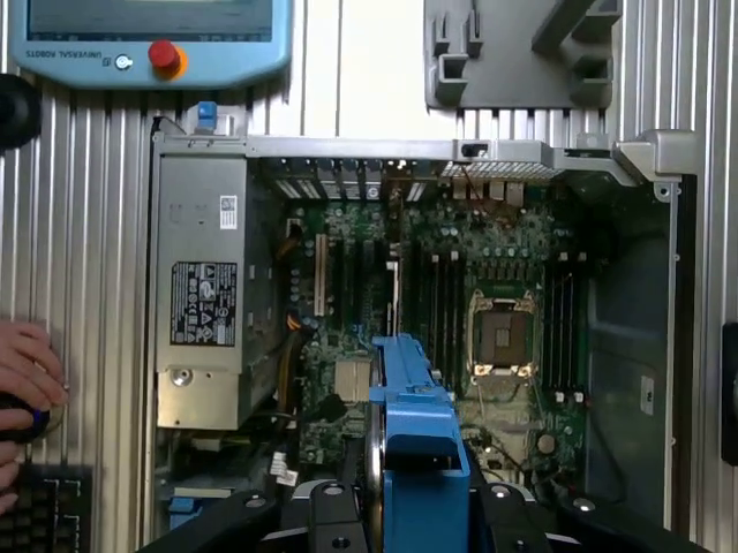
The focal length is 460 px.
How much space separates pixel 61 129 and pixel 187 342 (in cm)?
35.6

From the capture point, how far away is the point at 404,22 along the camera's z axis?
510 mm

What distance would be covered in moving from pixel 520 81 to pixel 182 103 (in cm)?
38.2

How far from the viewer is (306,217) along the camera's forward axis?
1.615 feet

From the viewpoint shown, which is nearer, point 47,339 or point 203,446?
point 203,446

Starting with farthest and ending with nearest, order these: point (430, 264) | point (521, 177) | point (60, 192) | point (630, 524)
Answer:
1. point (60, 192)
2. point (430, 264)
3. point (521, 177)
4. point (630, 524)

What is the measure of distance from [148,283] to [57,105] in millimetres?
320

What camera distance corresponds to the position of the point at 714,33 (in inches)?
20.11

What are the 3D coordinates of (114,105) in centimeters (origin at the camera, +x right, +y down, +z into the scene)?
(-29.1, -20.3, 51.5)

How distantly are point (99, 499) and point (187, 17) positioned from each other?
0.547 meters

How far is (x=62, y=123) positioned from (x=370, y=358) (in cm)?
44.5

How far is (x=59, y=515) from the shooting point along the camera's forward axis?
19.17 inches

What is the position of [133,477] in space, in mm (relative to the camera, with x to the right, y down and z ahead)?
(-271, 226, 518)

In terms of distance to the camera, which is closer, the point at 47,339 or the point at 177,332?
the point at 177,332

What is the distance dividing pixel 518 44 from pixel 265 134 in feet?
0.986

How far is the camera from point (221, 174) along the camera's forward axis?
0.345 metres

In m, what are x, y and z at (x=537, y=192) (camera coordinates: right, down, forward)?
(0.182, -0.096, 0.486)

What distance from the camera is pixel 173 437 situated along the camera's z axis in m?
0.372

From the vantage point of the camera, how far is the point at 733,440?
0.497m

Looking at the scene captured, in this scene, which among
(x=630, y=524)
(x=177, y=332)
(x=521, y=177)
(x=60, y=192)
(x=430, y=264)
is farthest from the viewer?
(x=60, y=192)

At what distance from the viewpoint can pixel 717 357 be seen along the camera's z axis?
1.675ft

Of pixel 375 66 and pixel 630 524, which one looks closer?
pixel 630 524

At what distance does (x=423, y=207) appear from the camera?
49.2 centimetres
